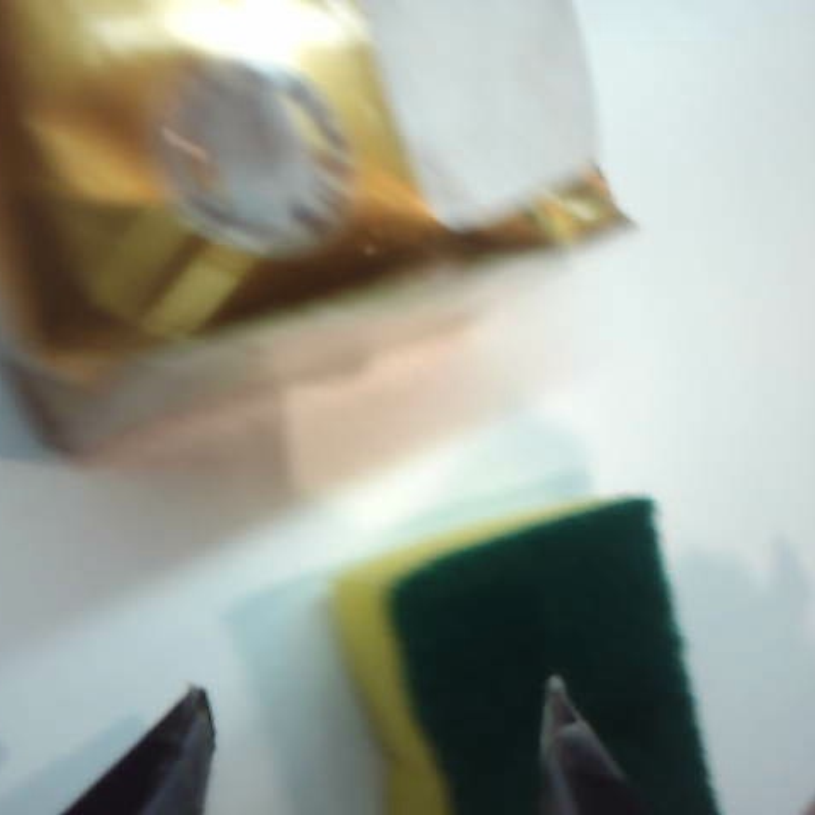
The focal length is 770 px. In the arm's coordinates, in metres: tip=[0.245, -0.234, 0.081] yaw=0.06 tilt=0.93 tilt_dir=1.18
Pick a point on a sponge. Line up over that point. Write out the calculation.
Sponge: at (547, 644)
Where the gripper would land: (235, 690)
Error right in the picture ≈ 0.052 m
Error up in the picture ≈ 0.010 m
Picture right, in the arm's axes = (cos(yaw), sin(yaw)) = (cos(0.06), sin(0.06)) = (0.998, 0.060)
Picture up, in the arm's axes = (-sin(yaw), cos(yaw)) = (-0.060, 0.998)
Move = error right · picture right + error up · picture up = 0.052 · (0.998, 0.060) + 0.010 · (-0.060, 0.998) = (0.051, 0.013) m
Goal = tip + move = (0.245, -0.234) + (0.051, 0.013) = (0.296, -0.221) m
Distance to move = √(0.051² + 0.013²) = 0.053 m
Already lined up (within 0.02 m)? 0.053 ≥ 0.02, so no
